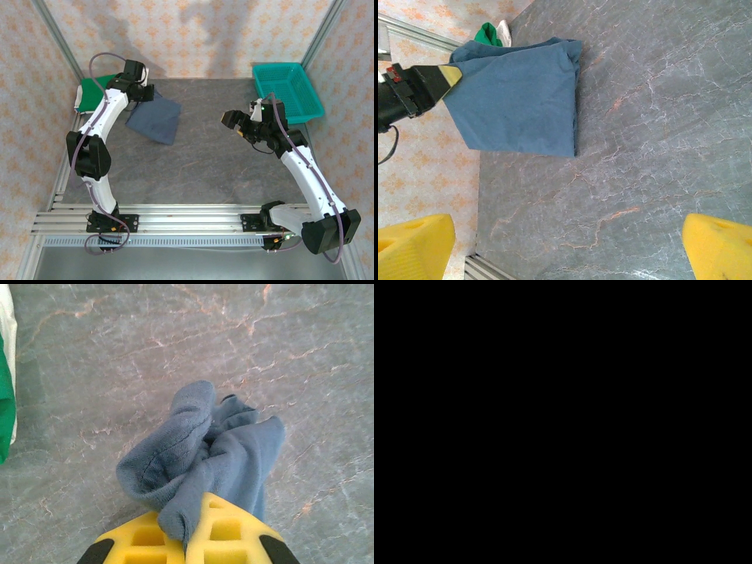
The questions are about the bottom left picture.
(1) Depth estimate for point x=24, y=359, please. Measure in cm.
Solution: 28.6
(2) Could you check which is nearer to the camera, point x=130, y=424 or point x=308, y=329?
Solution: point x=130, y=424
(3) Tell me how far into the scene point x=40, y=504 sits, measured from the camera. Measure in cm.
Solution: 25.8
(4) For my depth test, please say which of point x=92, y=521 and point x=178, y=369 is the farther object.
Solution: point x=178, y=369
(5) What's the camera depth reading for point x=164, y=375 (cm)?
Solution: 30.6
(6) Next, the distance between point x=40, y=504 and point x=130, y=424. Measure in cm.
Solution: 13.6
(7) Could you tell me how far apart point x=24, y=359 and point x=178, y=369 really are (cm)?
Solution: 19.5
(8) dist point x=92, y=521 to point x=308, y=329 (cm)?
Solution: 40.5
